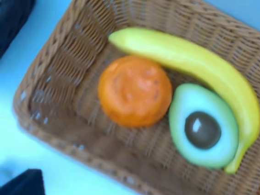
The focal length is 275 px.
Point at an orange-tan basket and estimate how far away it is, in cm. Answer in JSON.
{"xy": [55, 73], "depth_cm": 27.1}
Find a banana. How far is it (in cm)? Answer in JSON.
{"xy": [192, 57], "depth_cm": 27.7}
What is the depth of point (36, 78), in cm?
25.1
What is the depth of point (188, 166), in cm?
30.6
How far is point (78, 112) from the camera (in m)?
0.307
